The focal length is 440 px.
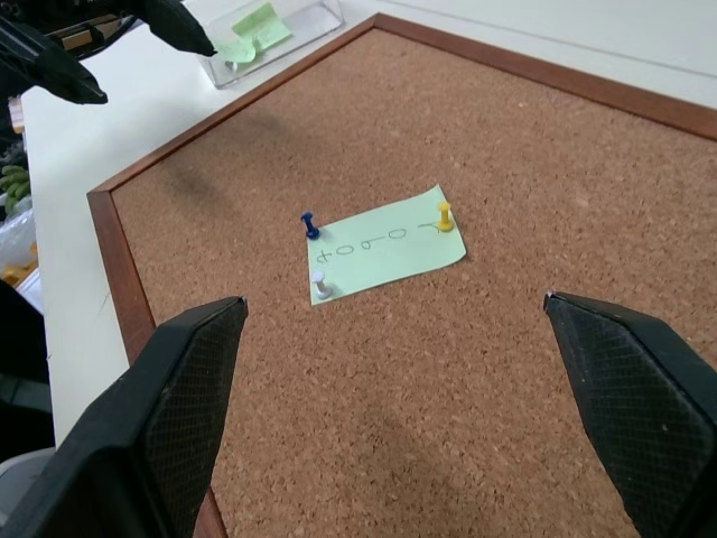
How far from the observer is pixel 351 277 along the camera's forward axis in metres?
0.211

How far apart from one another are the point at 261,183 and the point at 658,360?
0.252 meters

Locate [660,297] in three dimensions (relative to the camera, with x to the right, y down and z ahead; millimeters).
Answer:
(113, 11, 160)

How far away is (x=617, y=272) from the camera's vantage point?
0.561ft

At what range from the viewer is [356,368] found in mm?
180

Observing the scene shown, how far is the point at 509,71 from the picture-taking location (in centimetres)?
27.5

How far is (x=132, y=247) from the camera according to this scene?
0.288 metres

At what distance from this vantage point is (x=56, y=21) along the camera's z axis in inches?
10.73

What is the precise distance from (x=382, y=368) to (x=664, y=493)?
11.9 cm

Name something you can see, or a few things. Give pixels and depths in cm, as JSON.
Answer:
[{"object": "dark blue pushpin", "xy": [312, 226], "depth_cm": 23.3}, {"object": "white pin", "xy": [320, 283], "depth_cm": 20.4}, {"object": "yellow pushpin", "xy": [445, 216], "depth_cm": 20.8}]

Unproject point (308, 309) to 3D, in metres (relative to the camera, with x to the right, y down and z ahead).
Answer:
(-0.021, 0.020, 0.207)

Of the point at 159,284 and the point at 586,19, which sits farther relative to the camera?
the point at 586,19

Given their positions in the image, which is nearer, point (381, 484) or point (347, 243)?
point (381, 484)

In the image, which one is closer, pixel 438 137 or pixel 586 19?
pixel 438 137

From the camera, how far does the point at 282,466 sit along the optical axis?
164 mm

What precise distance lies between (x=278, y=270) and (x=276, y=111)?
6.62 inches

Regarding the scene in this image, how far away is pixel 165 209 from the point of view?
30.4 centimetres

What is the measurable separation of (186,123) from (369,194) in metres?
0.255
